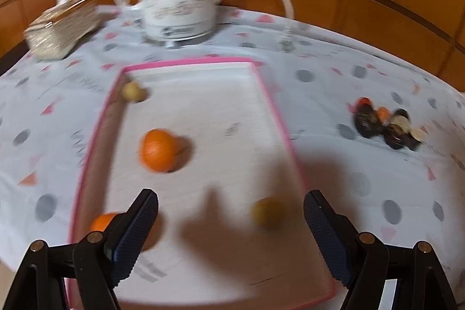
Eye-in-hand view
Viewed in portrait after a clockwise quarter-turn, does the gold tissue box at <51, 35> lie toward the bottom or top?
Top
For the gold tissue box at <51, 35> to come late in a sideways sweep across the picture, which side should the sweep start on, right or left?
Right
